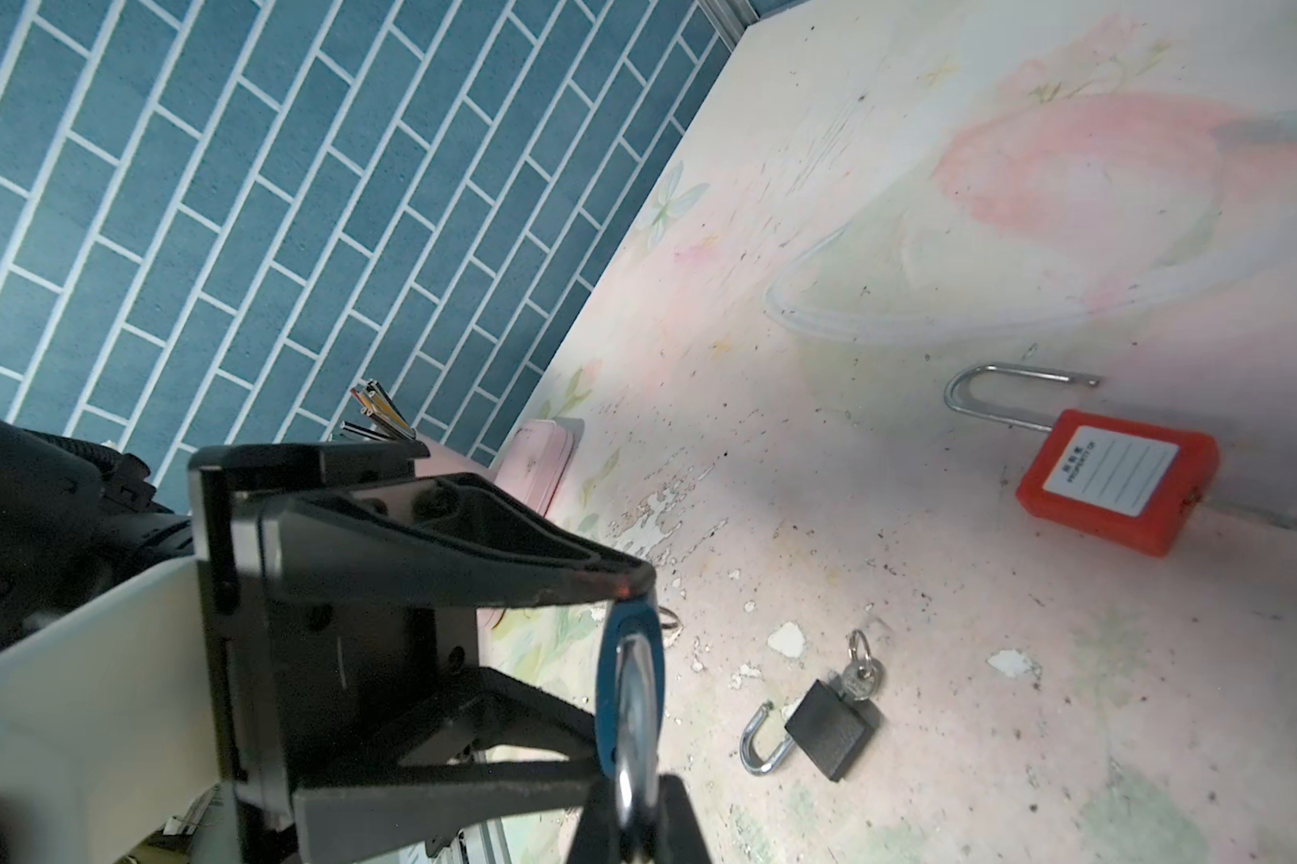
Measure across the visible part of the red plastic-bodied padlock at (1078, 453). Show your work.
Actual span: about 11.0 cm
Opposite edges: (948, 386), (1191, 511)
Span in the image = sqrt((1191 - 948)^2 + (511 - 386)^2) = 273 px
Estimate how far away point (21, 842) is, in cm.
7.4
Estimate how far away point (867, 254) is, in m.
0.352
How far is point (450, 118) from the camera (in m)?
0.581
